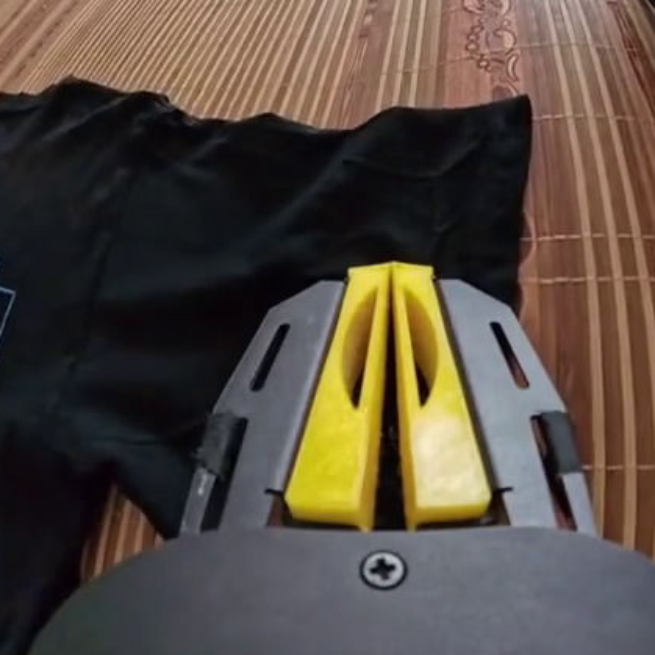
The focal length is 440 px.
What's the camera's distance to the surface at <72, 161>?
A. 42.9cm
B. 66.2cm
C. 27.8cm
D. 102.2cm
A
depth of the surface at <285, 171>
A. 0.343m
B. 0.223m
A
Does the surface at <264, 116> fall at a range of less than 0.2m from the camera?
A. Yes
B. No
B
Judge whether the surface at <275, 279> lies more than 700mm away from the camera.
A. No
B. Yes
A
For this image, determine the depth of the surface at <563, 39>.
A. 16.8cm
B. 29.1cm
B
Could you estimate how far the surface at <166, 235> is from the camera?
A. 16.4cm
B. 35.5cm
B
